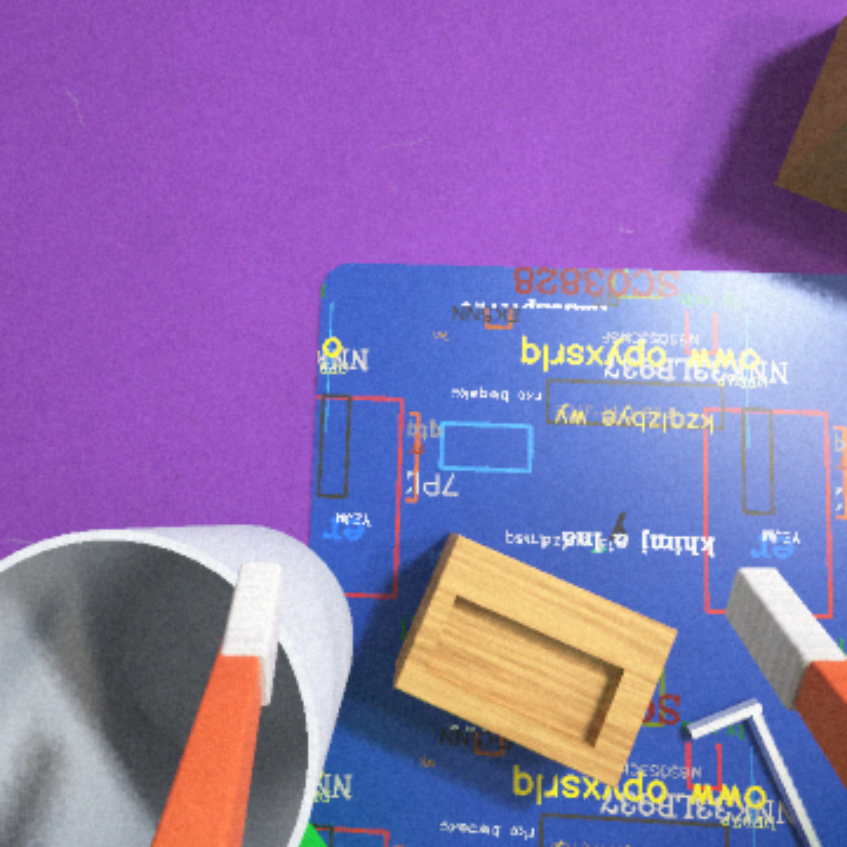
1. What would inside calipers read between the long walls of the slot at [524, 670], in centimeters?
2.7 centimeters
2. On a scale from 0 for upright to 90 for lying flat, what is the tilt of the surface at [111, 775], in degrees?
0 deg
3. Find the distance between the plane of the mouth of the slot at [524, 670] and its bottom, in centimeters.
0.7 centimeters
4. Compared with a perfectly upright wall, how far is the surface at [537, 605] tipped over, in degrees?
90 deg
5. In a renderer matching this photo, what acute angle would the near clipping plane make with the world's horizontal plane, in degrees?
7 deg
